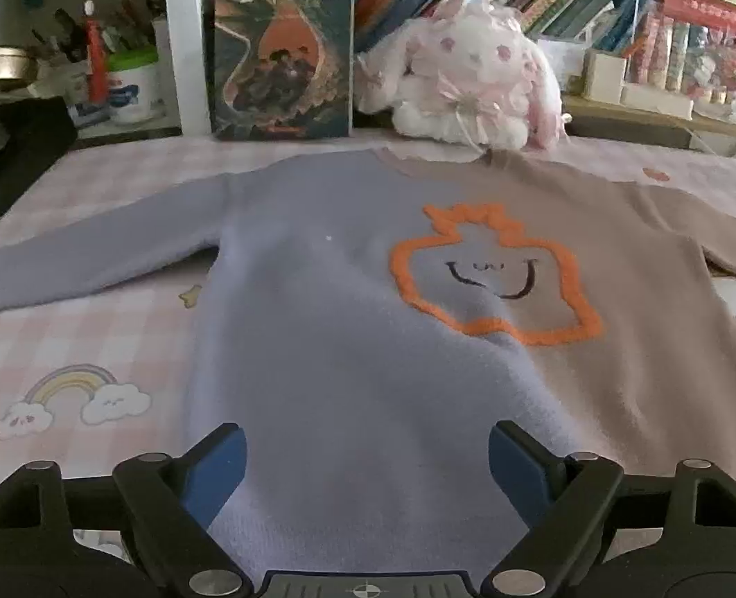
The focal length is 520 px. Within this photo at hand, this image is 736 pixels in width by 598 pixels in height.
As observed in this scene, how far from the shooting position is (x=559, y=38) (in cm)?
63.2

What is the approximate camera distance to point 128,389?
0.278 meters

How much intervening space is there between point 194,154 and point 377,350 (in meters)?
0.394

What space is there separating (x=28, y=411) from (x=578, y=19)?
2.552 ft

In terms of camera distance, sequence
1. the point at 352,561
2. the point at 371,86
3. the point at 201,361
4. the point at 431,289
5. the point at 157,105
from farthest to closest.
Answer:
the point at 157,105 → the point at 371,86 → the point at 431,289 → the point at 201,361 → the point at 352,561

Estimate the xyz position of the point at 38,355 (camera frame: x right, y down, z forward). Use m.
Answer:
(-0.221, 0.037, 0.296)

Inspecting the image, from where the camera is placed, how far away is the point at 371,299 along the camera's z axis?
32.3 cm

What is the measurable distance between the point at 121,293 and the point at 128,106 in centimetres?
40.9

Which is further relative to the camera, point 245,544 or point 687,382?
point 687,382

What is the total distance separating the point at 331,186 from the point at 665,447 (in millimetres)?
341

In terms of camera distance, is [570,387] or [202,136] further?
[202,136]

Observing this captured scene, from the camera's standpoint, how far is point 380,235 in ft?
1.306

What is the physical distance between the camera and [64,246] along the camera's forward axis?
398mm

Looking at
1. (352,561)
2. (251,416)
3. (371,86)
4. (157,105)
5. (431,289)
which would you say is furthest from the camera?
(157,105)

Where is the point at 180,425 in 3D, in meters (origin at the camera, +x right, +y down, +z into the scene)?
(-0.100, 0.067, 0.258)

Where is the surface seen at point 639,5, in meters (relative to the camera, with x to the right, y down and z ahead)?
(0.402, -0.438, 0.601)

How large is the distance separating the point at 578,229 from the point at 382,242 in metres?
0.173

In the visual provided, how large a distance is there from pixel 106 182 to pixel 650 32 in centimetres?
76.6

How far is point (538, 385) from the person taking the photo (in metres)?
0.260

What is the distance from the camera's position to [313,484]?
0.222 meters

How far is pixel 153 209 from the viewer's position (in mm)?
431

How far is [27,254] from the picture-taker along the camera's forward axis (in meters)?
0.389

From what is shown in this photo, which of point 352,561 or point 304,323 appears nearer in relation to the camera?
point 352,561
